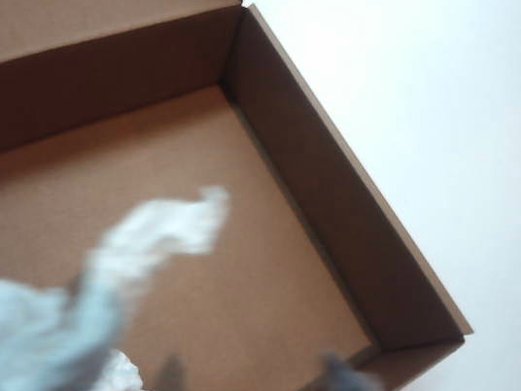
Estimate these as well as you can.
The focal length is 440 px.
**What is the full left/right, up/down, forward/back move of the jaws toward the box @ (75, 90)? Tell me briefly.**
Estimate: 0.063 meters to the left, 0.017 meters up and 0.152 meters forward.

